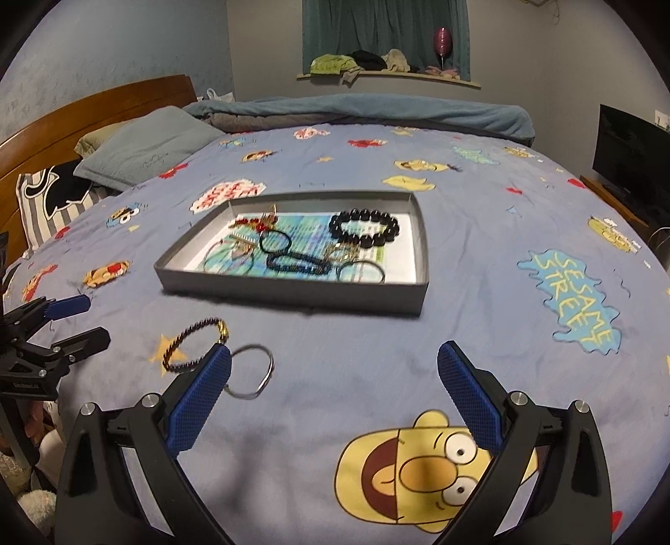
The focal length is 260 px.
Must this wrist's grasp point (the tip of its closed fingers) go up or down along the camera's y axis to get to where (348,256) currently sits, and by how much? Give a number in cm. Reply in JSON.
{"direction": "up", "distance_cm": 5.6}

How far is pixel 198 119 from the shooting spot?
3.713ft

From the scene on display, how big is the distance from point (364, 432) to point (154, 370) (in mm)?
191

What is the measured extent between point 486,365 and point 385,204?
0.251 metres

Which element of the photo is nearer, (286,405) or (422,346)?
(286,405)

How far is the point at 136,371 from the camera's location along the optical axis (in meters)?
0.184

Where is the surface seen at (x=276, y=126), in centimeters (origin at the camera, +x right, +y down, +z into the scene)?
(-26.5, -71.3, 107.6)

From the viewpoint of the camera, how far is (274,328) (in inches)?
8.40

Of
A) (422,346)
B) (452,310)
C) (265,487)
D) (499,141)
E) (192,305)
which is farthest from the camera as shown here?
(499,141)

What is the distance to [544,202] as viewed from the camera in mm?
369

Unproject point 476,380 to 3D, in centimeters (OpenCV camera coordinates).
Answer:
(5.2, 3.8, 7.6)

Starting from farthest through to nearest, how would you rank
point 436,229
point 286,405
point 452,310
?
1. point 436,229
2. point 452,310
3. point 286,405

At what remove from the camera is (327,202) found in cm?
36.3

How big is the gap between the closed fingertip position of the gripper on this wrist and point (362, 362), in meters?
0.061

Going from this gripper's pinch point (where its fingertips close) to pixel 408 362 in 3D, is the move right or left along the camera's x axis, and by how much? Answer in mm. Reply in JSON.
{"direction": "right", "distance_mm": 54}

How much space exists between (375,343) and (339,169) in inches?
17.37

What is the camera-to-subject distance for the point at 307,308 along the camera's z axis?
0.740 feet

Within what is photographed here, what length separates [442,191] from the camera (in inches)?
16.06

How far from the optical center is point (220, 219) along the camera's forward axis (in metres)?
0.377

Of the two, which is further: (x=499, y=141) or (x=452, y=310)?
(x=499, y=141)

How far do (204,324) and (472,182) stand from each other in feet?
1.695

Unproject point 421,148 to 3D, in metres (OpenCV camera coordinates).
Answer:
(0.270, -0.378, 0.673)

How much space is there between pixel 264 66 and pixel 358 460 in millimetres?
2695

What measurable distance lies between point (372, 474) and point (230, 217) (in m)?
0.400

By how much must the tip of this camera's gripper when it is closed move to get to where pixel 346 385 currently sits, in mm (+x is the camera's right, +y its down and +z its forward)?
(9, 40, 38)

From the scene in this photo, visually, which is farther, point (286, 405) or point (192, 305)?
point (192, 305)

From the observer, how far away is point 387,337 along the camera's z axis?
0.636 ft
